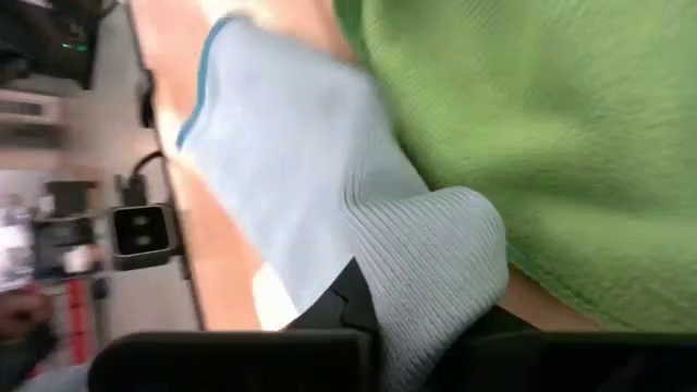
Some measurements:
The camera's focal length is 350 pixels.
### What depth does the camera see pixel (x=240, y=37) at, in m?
Looks like 0.188 m.

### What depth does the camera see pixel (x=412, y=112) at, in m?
Looks like 0.121 m.

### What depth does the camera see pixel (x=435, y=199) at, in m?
Looks like 0.081 m.

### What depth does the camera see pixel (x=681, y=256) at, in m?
Looks like 0.073 m.

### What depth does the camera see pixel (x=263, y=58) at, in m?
Looks like 0.173 m.

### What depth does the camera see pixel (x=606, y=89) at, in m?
Looks like 0.081 m.

